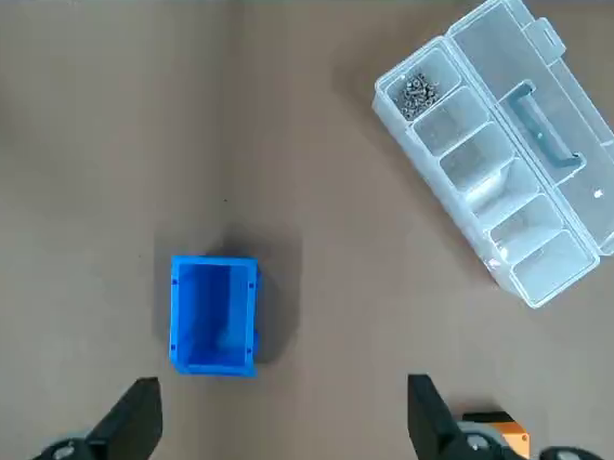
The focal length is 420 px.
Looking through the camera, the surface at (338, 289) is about 633 millimeters away.
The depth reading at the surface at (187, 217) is 633 millimeters.
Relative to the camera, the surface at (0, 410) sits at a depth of 653 millimeters.
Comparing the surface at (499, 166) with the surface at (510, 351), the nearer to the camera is the surface at (499, 166).
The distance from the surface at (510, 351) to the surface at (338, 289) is 280 millimeters.
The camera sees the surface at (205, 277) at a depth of 632 millimeters.
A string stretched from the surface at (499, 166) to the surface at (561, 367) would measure 336 millimeters.
